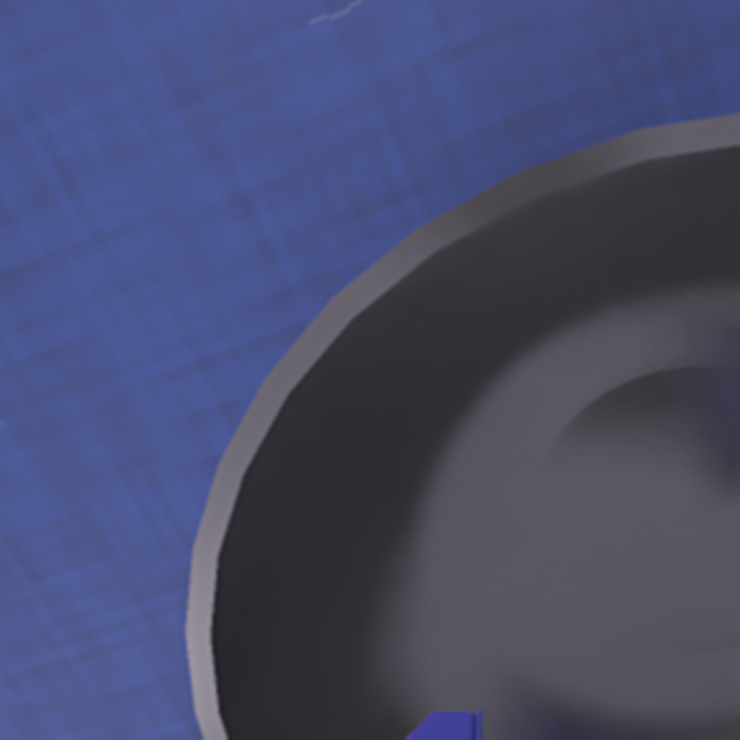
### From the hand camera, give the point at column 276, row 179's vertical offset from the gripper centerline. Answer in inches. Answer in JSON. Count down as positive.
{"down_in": -2.7}

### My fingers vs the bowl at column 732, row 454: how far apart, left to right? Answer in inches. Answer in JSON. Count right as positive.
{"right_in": 0.7}

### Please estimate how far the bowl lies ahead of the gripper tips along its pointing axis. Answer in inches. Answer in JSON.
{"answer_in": 1.4}

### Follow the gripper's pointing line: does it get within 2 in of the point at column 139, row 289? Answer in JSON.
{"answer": false}

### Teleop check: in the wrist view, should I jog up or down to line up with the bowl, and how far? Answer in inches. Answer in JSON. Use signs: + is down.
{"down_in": -1.0}

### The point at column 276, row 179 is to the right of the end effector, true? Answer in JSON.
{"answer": false}

